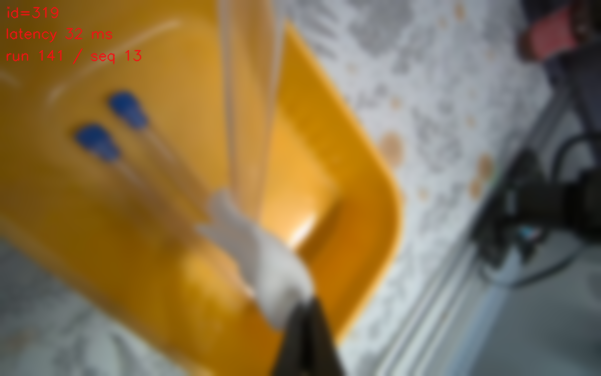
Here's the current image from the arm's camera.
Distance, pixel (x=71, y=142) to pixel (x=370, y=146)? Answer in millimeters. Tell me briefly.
Straight line: 194 millimetres.

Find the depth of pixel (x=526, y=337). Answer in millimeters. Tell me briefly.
Close to 333 millimetres.

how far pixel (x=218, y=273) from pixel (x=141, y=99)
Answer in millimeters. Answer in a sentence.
That's roughly 131 millimetres.

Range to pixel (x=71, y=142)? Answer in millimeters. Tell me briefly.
Roughly 132 millimetres from the viewpoint.

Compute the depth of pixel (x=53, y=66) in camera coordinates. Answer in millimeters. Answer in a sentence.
I'd say 123 millimetres.

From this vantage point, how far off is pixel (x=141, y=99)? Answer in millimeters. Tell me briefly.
About 149 millimetres.

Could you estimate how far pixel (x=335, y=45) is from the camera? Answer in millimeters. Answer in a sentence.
Its depth is about 218 millimetres.

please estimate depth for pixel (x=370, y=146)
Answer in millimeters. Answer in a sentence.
I'd estimate 149 millimetres.

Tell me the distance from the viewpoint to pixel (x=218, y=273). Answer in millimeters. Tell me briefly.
Estimated at 165 millimetres.

